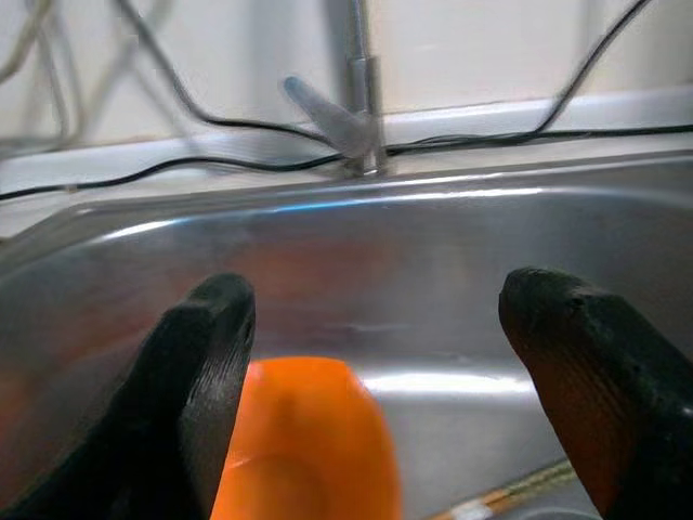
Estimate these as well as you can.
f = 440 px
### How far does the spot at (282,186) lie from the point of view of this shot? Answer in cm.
36.0 centimetres

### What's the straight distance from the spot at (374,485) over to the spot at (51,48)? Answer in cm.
45.2 centimetres

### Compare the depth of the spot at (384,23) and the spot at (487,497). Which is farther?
The spot at (384,23)

